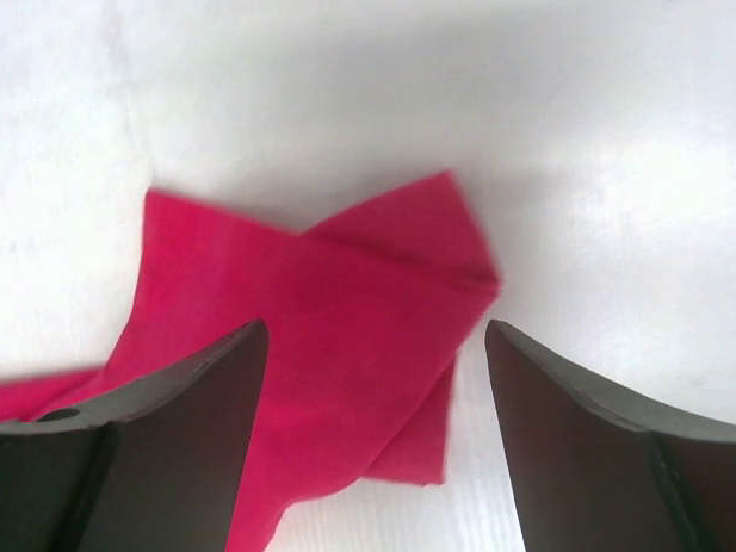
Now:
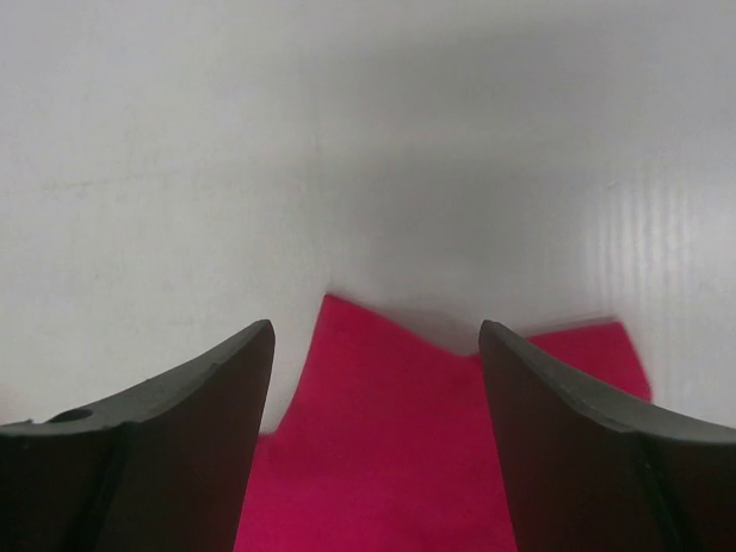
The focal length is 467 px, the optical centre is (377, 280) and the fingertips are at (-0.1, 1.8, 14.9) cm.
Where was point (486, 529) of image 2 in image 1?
[336, 419]
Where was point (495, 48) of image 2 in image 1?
out of view
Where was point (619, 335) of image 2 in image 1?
[448, 189]
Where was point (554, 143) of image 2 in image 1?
out of view
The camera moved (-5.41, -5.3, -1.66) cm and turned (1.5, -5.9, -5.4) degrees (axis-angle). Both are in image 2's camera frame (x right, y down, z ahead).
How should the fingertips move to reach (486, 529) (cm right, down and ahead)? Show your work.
Match in image 1: (336, 419)
Lens distortion: small
With the camera's turn undone = (336, 419) rotated by (-1.5, 5.9, 5.4) degrees = (370, 429)
Disparity in x = 370 - 486 = -116 px
Pixels from centre = 370 - 377 = -7 px
Depth = (focal length × move right - pixels from centre × move ahead) / disparity = (467 × (-5.41) - (-7) × (-1.66)) / (-116) = (-2526.47 - 11.62) / (-116) = -2538.09 / (-116) = 21.9 cm
Right of the camera ≈ 5.2 cm
Down from the camera ≈ 11.8 cm
Offset = (right, down, depth) - fingertips = (5.2, 11.8, 21.9) - (-0.1, 1.8, 14.9) = (5.3, 10.0, 7.0) cm
Would the fingertips close on that exact spot? no
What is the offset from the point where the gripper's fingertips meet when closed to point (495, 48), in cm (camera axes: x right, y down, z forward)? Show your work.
Match in image 1: out of view, so can't triangulate
Depth by eye ≈ 20.3 cm
Right of the camera = (x - centre x) × depth / focal length = (495 - 377) × 20.3 / 467 = 5.1 cm
Down from the camera = (y - centre y) × depth / focal length = (48 - 280) × 20.3 / 467 = -10.1 cm
Offset = (right, down, depth) - fingertips = (5.1, -10.1, 20.3) - (-0.1, 1.8, 14.9) = (5.2, -11.9, 5.4) cm
Would the fingertips close on that exact spot? no
